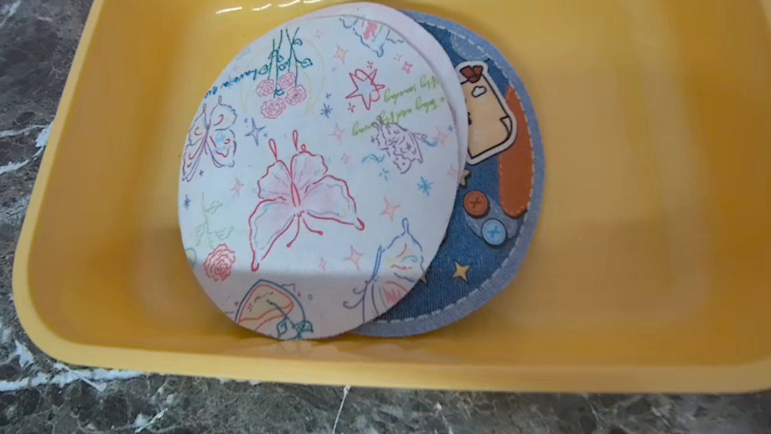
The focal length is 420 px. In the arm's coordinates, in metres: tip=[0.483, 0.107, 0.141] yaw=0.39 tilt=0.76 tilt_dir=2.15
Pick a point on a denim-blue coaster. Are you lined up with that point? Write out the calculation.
Denim-blue coaster: pixel (502, 210)
Going straight down, the gripper lands at: (436, 369)
Gap right in the picture ≈ 0.031 m
Gap up in the picture ≈ 0.066 m
Picture right, in the arm's axes = (cos(yaw), sin(yaw)) = (cos(0.39), sin(0.39)) = (0.925, 0.380)
Picture up, in the arm's axes = (-sin(yaw), cos(yaw)) = (-0.380, 0.925)
Move = gap right * picture right + gap up * picture up = 0.031 * (0.925, 0.380) + 0.066 * (-0.380, 0.925) = (0.004, 0.073) m
Goal = tip + move = (0.483, 0.107) + (0.004, 0.073) = (0.487, 0.180) m
Distance to move = sqrt(0.004^2 + 0.073^2) = 0.073 m
Lined up (within 0.02 m)? 0.073 >= 0.02, so no
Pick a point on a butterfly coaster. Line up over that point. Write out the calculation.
Butterfly coaster: pixel (311, 173)
Going straight down, the gripper lands at: (436, 369)
Gap right in the picture ≈ -0.075 m
Gap up in the picture ≈ 0.088 m
Picture right, in the arm's axes = (cos(yaw), sin(yaw)) = (cos(0.39), sin(0.39)) = (0.925, 0.380)
Picture up, in the arm's axes = (-sin(yaw), cos(yaw)) = (-0.380, 0.925)
Move = gap right * picture right + gap up * picture up = -0.075 * (0.925, 0.380) + 0.088 * (-0.380, 0.925) = (-0.103, 0.053) m
Goal = tip + move = (0.483, 0.107) + (-0.103, 0.053) = (0.380, 0.160) m
Distance to move = sqrt((-0.103)^2 + 0.053^2) = 0.116 m
Lined up before moving (within 0.02 m)? 0.116 >= 0.02, so no
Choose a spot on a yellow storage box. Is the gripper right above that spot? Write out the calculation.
Yellow storage box: pixel (755, 107)
Going straight down, the gripper lands at: (436, 369)
Gap right in the picture ≈ 0.141 m
Gap up in the picture ≈ 0.101 m
Picture right, in the arm's axes = (cos(yaw), sin(yaw)) = (cos(0.39), sin(0.39)) = (0.925, 0.380)
Picture up, in the arm's axes = (-sin(yaw), cos(yaw)) = (-0.380, 0.925)
Move = gap right * picture right + gap up * picture up = 0.141 * (0.925, 0.380) + 0.101 * (-0.380, 0.925) = (0.092, 0.147) m
Goal = tip + move = (0.483, 0.107) + (0.092, 0.147) = (0.575, 0.254) m
Distance to move = sqrt(0.092^2 + 0.147^2) = 0.173 m
Lined up (within 0.02 m)? 0.173 >= 0.02, so no
